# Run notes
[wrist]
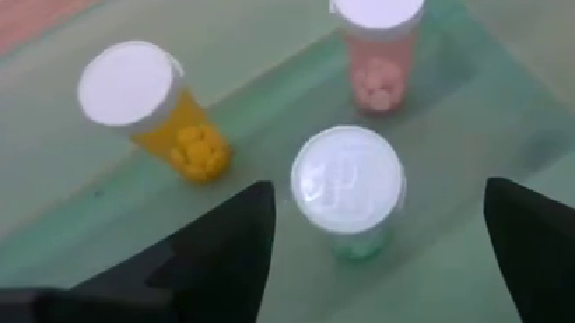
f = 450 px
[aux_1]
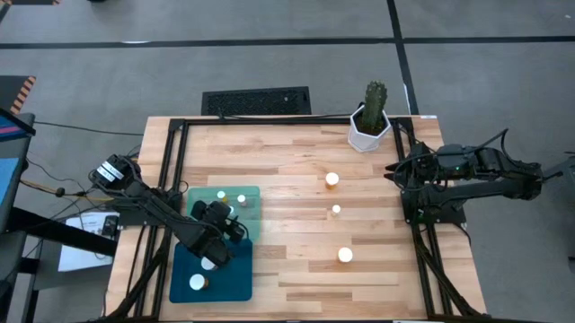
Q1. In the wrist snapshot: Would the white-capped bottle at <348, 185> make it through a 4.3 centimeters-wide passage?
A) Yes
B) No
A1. A

